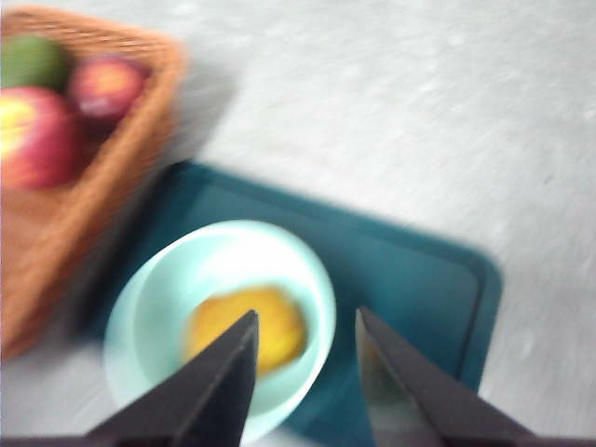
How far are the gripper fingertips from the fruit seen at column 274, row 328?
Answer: The gap between the jaw tips and the fruit seen at column 274, row 328 is about 126 mm.
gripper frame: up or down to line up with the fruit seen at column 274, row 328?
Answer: In the tool frame, pointing straight at the fruit seen at column 274, row 328 requires the gripper to move down.
